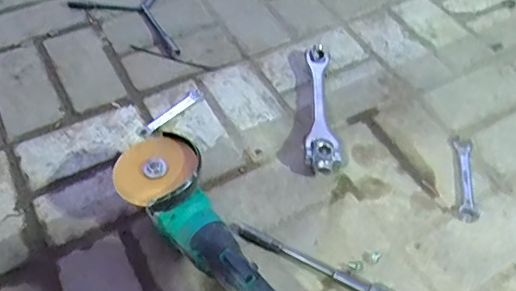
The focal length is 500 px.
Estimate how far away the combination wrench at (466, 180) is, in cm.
72.9
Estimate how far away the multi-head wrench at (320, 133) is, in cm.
77.6
